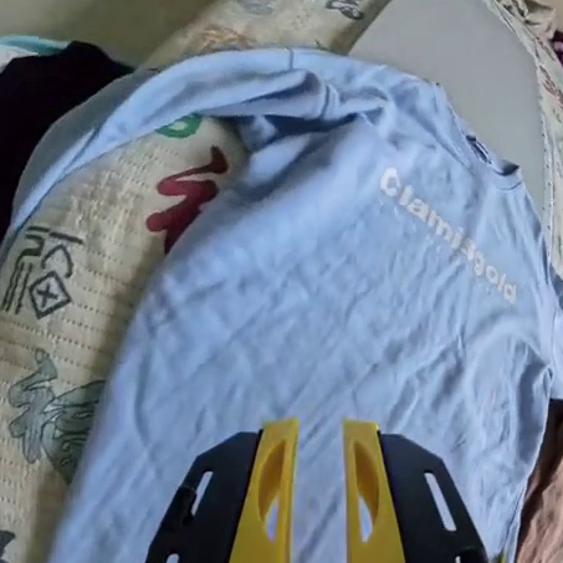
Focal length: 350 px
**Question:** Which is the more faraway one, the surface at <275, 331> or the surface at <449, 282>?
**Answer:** the surface at <449, 282>

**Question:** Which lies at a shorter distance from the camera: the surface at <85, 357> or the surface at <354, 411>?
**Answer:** the surface at <85, 357>

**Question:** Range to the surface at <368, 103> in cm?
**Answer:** approximately 42.9 cm

